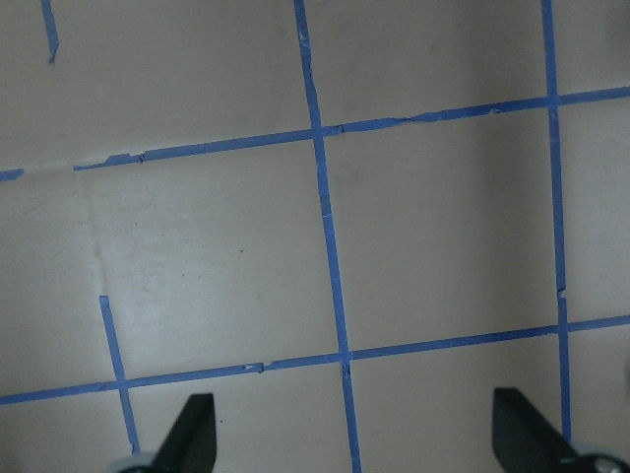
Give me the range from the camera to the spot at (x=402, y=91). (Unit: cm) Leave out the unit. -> 45.4
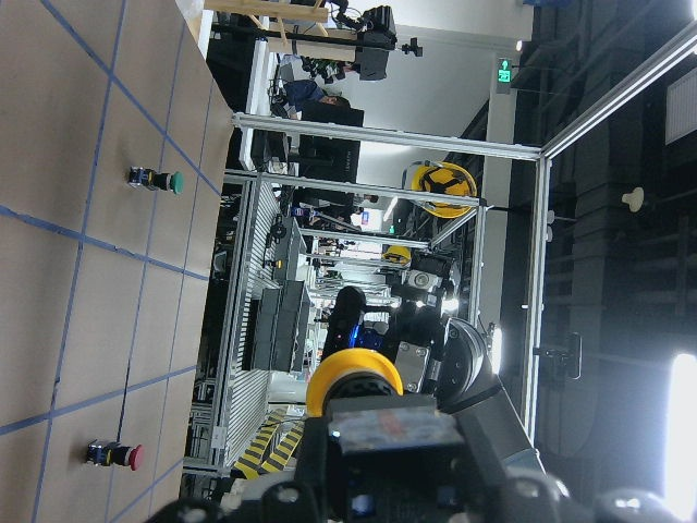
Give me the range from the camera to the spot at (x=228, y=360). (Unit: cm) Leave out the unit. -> 183.0
